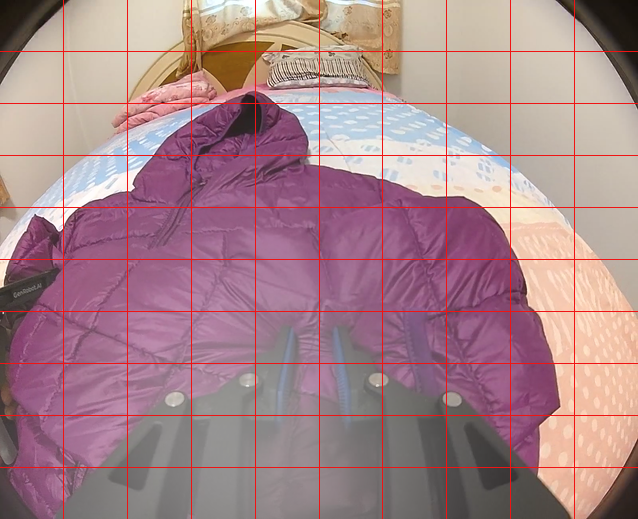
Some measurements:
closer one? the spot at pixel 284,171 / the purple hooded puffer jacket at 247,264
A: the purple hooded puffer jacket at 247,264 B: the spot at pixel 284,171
A: the purple hooded puffer jacket at 247,264
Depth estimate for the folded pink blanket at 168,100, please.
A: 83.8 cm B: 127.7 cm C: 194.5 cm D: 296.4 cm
A: 83.8 cm
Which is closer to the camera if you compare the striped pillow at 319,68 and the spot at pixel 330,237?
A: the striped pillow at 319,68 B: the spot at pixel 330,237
B: the spot at pixel 330,237
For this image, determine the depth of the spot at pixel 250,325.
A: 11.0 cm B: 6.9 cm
A: 11.0 cm
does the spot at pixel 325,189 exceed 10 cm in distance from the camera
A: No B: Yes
B: Yes
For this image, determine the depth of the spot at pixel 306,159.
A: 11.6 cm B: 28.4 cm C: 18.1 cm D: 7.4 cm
B: 28.4 cm
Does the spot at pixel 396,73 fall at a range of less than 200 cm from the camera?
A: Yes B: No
A: Yes
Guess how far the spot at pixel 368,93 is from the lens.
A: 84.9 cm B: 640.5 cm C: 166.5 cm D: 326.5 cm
A: 84.9 cm
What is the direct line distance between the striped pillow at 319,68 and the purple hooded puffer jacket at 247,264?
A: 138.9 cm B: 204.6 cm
A: 138.9 cm
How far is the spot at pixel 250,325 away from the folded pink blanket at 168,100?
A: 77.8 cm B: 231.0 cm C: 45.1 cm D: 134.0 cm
D: 134.0 cm
